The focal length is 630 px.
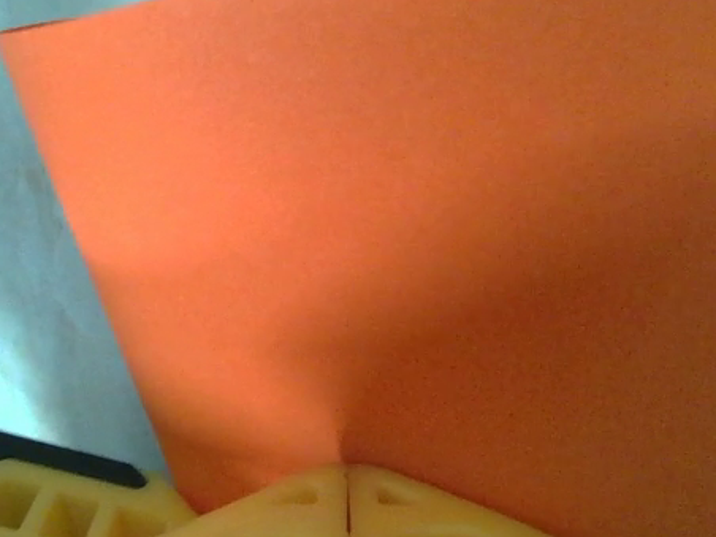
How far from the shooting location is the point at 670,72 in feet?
0.171

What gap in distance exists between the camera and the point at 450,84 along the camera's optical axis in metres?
0.064

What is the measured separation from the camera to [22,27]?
142 millimetres

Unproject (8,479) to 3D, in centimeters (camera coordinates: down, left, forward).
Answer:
(3.8, 6.3, 11.1)

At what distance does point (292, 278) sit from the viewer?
0.282 feet

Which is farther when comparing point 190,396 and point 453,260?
point 190,396

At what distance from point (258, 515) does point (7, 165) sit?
0.442 ft

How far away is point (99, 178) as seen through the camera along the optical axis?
0.360ft

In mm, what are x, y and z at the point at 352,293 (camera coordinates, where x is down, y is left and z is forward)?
(3, 1, 80)

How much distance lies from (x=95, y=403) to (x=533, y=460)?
4.72 inches

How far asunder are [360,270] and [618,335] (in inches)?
1.21

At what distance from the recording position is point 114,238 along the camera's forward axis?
11.2cm

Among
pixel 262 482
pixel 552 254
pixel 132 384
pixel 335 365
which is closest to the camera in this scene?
pixel 552 254

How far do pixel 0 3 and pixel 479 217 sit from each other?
14.2cm

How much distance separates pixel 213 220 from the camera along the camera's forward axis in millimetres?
92

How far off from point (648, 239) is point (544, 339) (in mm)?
15

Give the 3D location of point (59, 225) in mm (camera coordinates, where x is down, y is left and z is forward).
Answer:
(-10, 73, 149)

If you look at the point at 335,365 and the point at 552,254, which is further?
the point at 335,365

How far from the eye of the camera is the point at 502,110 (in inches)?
2.42

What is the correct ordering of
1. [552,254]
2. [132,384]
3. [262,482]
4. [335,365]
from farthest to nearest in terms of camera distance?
1. [132,384]
2. [262,482]
3. [335,365]
4. [552,254]

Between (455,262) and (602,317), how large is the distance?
0.016 meters

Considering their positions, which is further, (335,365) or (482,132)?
(335,365)

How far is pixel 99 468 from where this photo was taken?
4.75 inches
